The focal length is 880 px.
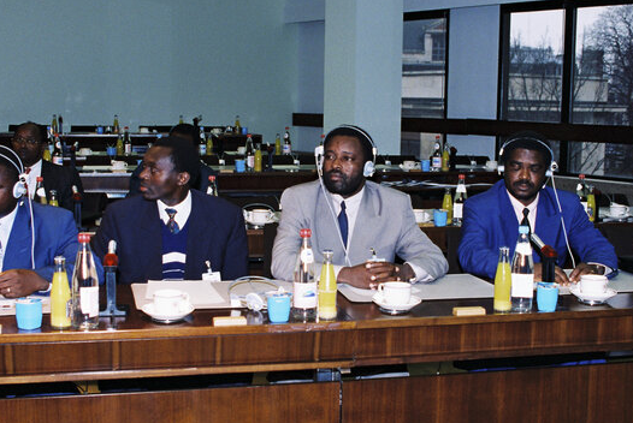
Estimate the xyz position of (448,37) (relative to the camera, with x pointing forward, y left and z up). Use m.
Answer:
(10.53, -1.57, 2.08)

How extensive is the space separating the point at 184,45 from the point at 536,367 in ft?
33.0

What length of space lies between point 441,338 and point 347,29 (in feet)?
22.5

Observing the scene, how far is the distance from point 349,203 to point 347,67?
19.2 ft

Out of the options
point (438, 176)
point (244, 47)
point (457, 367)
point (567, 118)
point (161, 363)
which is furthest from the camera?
point (244, 47)

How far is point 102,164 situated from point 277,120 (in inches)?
225

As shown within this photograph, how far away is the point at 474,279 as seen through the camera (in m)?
3.25

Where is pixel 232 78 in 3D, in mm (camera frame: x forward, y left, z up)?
(12630, 1197, 1904)

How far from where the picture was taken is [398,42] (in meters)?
9.30

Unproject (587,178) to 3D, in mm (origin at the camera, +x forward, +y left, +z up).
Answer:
(9017, -2783, 339)

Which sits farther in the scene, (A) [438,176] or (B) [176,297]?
(A) [438,176]

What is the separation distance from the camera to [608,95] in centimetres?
881

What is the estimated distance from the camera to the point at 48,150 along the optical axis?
7.71 meters

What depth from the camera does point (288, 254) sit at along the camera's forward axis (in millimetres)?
3318

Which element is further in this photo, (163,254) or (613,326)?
(163,254)

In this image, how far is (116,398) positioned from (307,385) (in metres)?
0.55

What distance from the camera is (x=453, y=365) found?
3134 millimetres

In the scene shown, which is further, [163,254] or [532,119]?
[532,119]

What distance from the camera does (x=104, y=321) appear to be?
2494 mm

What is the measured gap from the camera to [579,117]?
360 inches

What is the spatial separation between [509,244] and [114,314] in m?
1.73

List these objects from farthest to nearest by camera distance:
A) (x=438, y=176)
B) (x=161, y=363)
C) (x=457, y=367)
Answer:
(x=438, y=176), (x=457, y=367), (x=161, y=363)

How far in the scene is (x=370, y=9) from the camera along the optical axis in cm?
904
